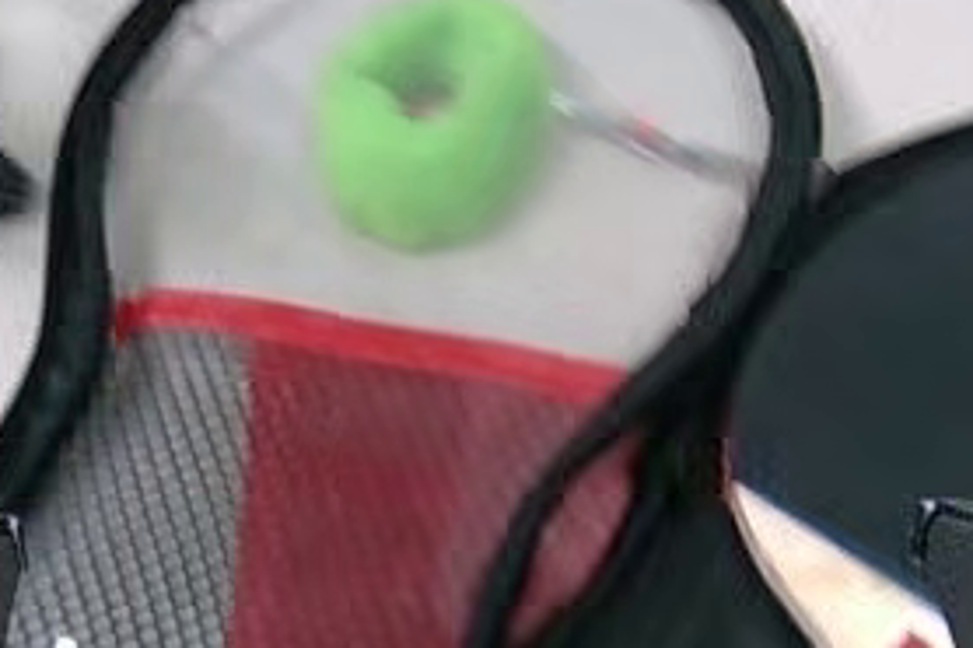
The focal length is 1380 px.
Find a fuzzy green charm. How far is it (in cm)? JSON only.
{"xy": [435, 89], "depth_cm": 36.1}
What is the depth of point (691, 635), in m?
0.262
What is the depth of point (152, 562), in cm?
28.7
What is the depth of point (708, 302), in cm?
30.4
